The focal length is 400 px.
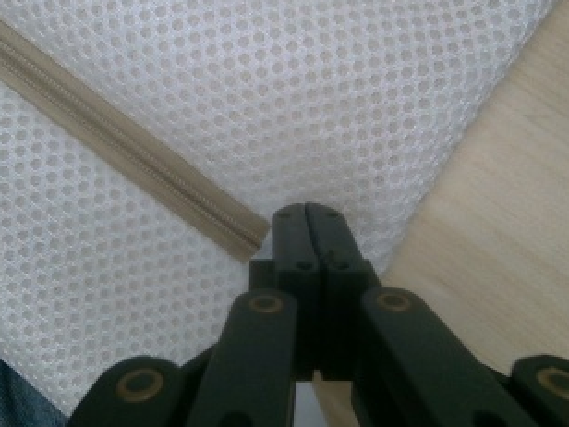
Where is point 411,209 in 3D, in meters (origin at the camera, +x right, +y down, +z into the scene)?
(0.032, -0.001, 0.104)

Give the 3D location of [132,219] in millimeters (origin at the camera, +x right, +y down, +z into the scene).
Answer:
(-37, 1, 96)

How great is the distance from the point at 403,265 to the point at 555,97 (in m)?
0.058

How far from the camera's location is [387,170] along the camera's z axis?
4.03 inches

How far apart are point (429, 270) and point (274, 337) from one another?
6.7 cm

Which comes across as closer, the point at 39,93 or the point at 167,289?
the point at 167,289

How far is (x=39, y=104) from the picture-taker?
117 mm

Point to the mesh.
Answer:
[154,91]

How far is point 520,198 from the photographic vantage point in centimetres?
10.7

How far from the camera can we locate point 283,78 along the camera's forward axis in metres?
0.104

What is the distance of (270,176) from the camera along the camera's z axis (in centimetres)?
9.9

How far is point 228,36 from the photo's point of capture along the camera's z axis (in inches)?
4.36

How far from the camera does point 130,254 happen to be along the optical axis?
96mm

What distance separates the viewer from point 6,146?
0.370 feet

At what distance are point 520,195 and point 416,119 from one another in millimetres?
34

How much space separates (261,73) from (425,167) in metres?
0.049
